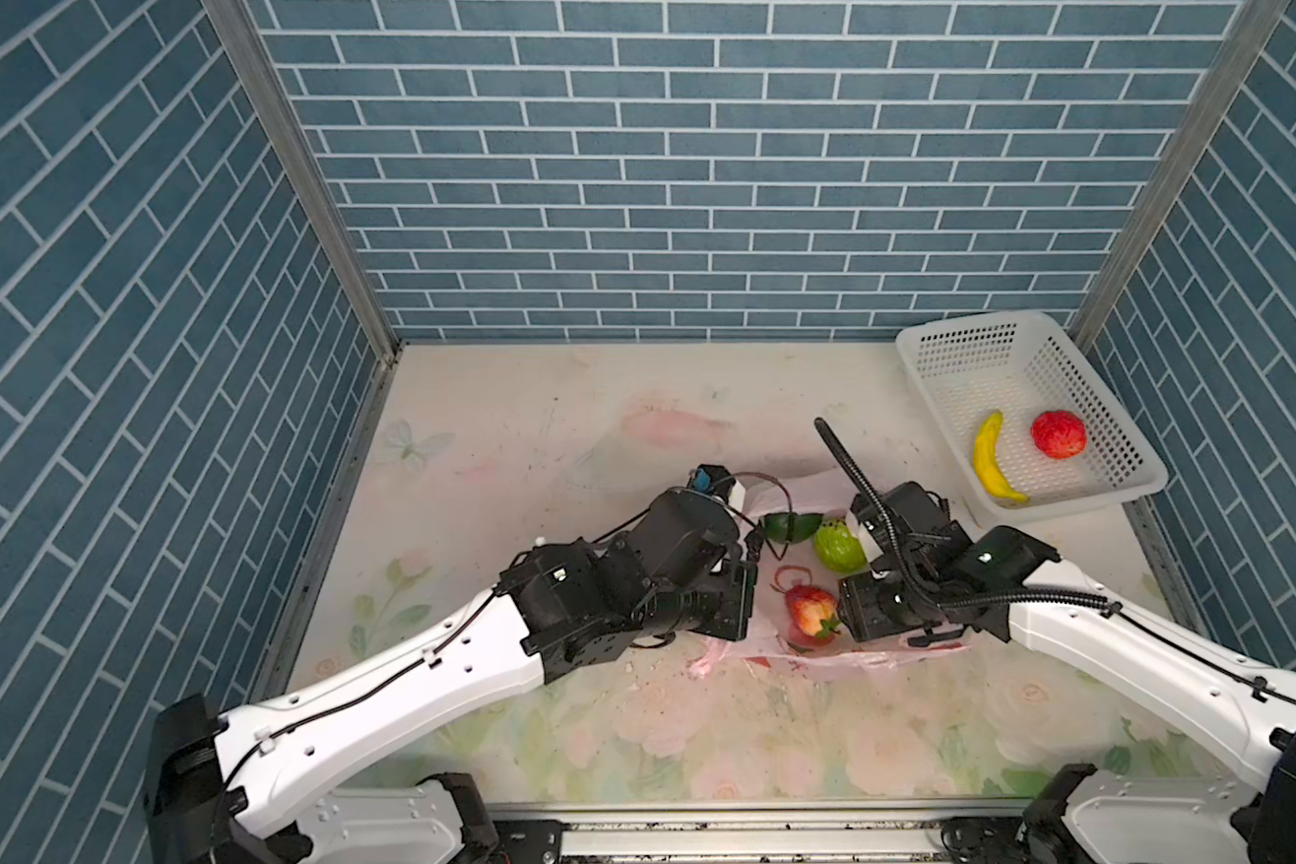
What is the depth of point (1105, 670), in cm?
51.7
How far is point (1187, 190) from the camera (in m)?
1.014
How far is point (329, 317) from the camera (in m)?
1.108
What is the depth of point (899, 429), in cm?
112.1
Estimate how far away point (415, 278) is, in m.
1.175
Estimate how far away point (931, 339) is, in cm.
113.1
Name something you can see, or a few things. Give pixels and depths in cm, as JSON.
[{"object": "aluminium base rail", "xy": [763, 857], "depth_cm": 76.5}]
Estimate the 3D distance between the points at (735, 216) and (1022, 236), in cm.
44.7
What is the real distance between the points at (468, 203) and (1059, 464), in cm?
95.8
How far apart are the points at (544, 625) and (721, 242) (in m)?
0.765
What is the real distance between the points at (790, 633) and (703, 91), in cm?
70.5
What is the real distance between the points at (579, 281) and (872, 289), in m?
0.481
